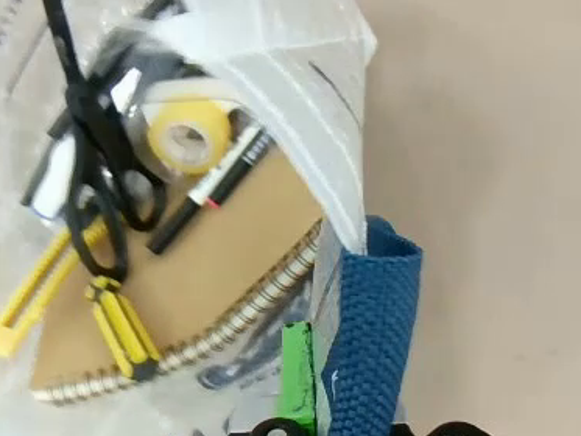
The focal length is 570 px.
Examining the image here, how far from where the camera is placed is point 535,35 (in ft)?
1.109

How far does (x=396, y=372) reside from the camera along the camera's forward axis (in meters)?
0.088

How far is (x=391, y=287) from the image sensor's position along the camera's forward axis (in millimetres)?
86

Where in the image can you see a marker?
(214, 198)

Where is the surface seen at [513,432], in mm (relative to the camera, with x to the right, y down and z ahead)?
(167, 158, 378)

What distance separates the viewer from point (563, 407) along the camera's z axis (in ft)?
1.221

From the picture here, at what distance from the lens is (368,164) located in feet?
1.192

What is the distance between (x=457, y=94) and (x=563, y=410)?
9.57 inches

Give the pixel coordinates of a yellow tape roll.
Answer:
[189, 134]

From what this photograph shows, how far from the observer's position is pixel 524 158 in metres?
0.351

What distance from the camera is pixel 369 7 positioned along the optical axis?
34.8cm

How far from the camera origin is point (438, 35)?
13.59 inches

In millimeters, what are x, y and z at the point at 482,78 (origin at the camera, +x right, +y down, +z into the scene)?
(125, -90, 346)

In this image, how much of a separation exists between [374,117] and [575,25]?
6.09 inches

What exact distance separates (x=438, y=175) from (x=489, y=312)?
101 millimetres

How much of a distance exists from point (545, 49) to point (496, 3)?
0.044 m
